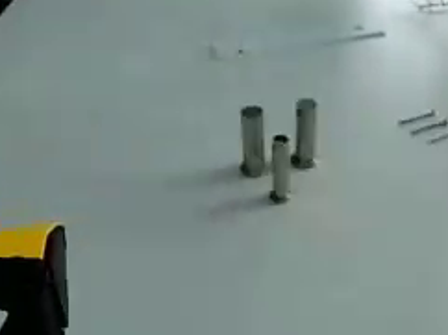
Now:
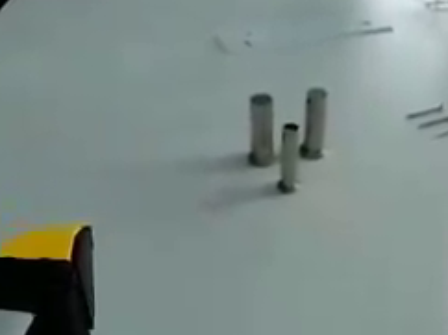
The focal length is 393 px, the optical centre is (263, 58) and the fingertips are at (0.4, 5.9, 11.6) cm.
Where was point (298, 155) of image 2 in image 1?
[289, 165]
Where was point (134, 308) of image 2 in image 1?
[126, 316]
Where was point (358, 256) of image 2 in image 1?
[351, 264]
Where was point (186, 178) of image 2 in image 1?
[178, 190]
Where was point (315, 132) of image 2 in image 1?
[306, 142]
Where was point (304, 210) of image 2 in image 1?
[298, 219]
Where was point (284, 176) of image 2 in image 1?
[275, 187]
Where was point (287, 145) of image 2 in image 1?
[278, 156]
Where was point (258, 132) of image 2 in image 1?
[249, 143]
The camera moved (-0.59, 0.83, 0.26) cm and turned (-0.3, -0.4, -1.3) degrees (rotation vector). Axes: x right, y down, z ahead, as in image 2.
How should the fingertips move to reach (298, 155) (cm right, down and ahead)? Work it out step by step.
In image 1: (289, 165)
Lens distortion: small
Corrected for the turn = (289, 165) rotated by (0.3, 0.4, 1.3) degrees = (289, 163)
Shift in x = 289 − 298 = -9 px, too small to triangulate
Estimated depth ≈ 30.0 cm
Right of the camera ≈ 2.7 cm
Down from the camera ≈ 7.6 cm
Offset = (right, down, depth) − fingertips = (2.7, 7.6, 30.0) − (0.4, 5.9, 11.6) = (2.3, 1.7, 18.4) cm
Between the fingers? no
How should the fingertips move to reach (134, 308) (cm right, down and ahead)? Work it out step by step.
In image 1: (126, 316)
Lens distortion: large, but it has little effect on this depth
Corrected for the turn = (126, 316) rotated by (0.3, 0.4, 1.3) degrees = (124, 309)
Shift in x = 124 − 134 = -10 px
Pixels from centre = 124 − 263 = -139 px
Depth = (focal length × move right − pixels from centre × move ahead) / shift = (393 × (-0.59) − (-139) × 0.26) / (-10) = (-231.87 − (-36.14)) / (-10) = -195.73 / (-10) = 19.6 cm
Right of the camera ≈ -8.0 cm
Down from the camera ≈ 15.3 cm
Offset = (right, down, depth) − fingertips = (-8.0, 15.3, 19.6) − (0.4, 5.9, 11.6) = (-8.4, 9.4, 8.0) cm
Between the fingers? no
